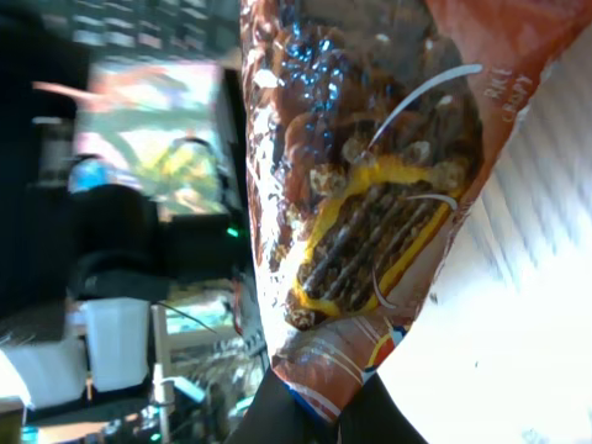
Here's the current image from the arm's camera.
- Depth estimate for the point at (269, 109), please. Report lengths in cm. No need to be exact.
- ~7 cm
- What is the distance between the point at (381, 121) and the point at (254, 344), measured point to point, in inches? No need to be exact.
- ~12 in
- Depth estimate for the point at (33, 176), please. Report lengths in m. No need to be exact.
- ~0.19 m
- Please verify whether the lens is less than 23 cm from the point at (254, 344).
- no
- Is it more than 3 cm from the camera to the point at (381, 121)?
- yes
